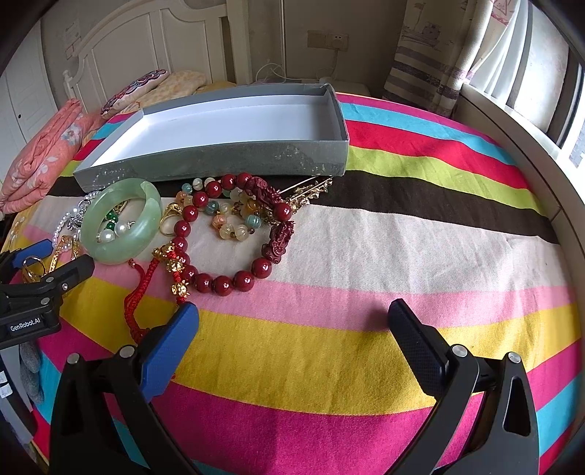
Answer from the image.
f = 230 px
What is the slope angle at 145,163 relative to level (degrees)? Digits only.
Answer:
87
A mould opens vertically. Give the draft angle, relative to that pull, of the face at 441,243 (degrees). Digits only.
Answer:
90
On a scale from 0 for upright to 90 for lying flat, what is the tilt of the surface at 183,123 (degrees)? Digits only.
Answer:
89
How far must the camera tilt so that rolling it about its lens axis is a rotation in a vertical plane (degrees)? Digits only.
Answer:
54
